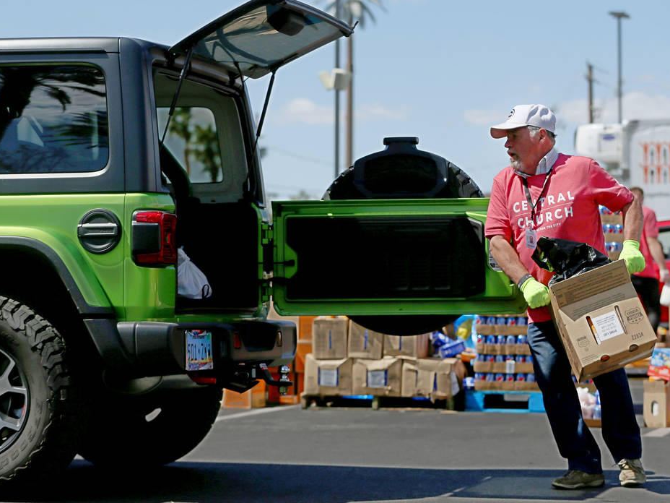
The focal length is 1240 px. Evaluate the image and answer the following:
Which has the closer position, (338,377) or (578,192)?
(578,192)

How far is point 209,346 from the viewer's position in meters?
5.94

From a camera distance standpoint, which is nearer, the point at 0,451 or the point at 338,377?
the point at 0,451

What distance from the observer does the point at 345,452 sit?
815cm

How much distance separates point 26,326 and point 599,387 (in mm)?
2884

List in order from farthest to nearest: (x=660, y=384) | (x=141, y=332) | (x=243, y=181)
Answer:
(x=660, y=384)
(x=243, y=181)
(x=141, y=332)

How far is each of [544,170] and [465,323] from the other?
7.57 metres

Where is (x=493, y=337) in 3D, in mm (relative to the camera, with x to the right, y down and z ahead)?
(1371, 740, 10731)

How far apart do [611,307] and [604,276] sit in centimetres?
15

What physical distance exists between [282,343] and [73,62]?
1.85m

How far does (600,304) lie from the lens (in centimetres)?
596

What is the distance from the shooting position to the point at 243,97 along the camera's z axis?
723 cm

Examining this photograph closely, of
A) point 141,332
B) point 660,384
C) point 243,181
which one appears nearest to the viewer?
point 141,332

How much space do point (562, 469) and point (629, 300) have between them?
5.54 feet

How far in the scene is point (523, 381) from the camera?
1069cm

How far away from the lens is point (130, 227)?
225 inches

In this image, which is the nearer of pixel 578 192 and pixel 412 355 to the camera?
pixel 578 192

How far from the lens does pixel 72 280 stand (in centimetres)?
572

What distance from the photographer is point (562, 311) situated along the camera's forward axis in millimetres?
5944

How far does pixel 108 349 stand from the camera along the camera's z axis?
573cm

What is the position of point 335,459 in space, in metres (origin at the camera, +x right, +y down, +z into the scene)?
(0.00, 1.30, 7.80)

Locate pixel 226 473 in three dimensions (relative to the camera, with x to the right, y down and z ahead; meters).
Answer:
(-0.62, 1.27, 7.10)

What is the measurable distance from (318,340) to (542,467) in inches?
154
